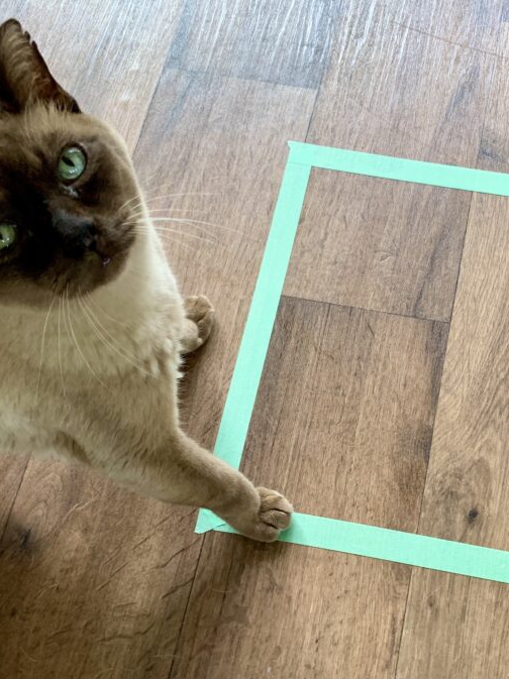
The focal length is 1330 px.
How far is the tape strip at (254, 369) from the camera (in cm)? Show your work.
Endpoints: (296, 164), (211, 529)
True size ≈ 26.0 cm
Size in pixels = √((296 - 211)² + (529 - 164)²) = 375 px
Depth = focal length · true size / size in pixels = 1330 · 26.0 / 375 = 92.2 cm
